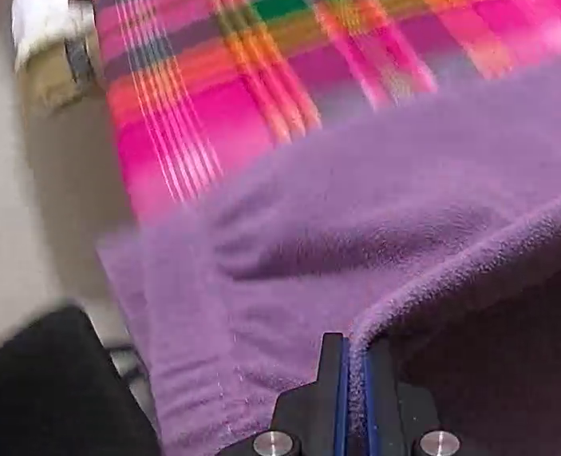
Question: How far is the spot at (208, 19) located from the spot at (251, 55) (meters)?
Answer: 0.047

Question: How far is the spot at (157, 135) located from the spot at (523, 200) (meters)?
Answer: 0.198

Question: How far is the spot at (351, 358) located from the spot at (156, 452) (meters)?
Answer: 0.449

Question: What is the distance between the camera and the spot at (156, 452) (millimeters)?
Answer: 477

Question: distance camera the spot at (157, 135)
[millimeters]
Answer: 269

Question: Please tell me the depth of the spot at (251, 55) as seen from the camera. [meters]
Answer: 0.286

